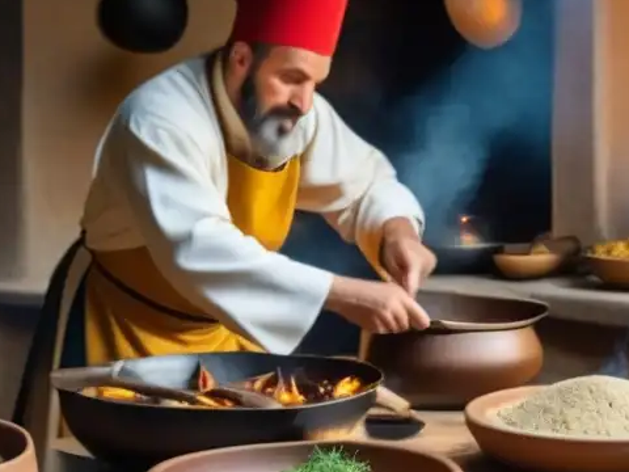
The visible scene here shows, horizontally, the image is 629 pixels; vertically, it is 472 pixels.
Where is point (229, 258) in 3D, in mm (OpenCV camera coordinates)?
(-156, 43, 3087)

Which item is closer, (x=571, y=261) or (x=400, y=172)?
(x=571, y=261)

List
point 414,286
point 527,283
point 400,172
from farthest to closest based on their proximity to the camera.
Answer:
point 400,172
point 527,283
point 414,286

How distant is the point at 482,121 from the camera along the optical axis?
18.2 ft

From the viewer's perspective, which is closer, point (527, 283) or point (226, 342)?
point (226, 342)

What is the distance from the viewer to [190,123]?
327cm

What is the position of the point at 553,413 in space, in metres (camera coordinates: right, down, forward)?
(0.34, 0.25, 2.30)

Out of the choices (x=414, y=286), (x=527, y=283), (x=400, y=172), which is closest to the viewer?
(x=414, y=286)

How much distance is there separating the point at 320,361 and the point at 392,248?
0.94 metres

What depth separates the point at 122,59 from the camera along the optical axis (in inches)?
215

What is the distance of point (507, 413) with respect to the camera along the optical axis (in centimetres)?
240

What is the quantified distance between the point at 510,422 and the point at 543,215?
311 centimetres

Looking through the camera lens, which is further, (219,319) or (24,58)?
(24,58)

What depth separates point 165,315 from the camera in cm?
352

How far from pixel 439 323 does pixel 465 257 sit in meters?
2.19

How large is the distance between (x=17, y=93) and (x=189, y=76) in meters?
2.01

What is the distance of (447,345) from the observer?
269 centimetres

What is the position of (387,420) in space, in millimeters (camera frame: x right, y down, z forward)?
(114, 289, 2591)

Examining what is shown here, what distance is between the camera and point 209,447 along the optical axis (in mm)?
2127

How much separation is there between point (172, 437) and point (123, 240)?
1.42 m

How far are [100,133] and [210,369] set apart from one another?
305 cm

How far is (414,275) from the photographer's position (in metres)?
3.19

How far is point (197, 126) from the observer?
329 centimetres
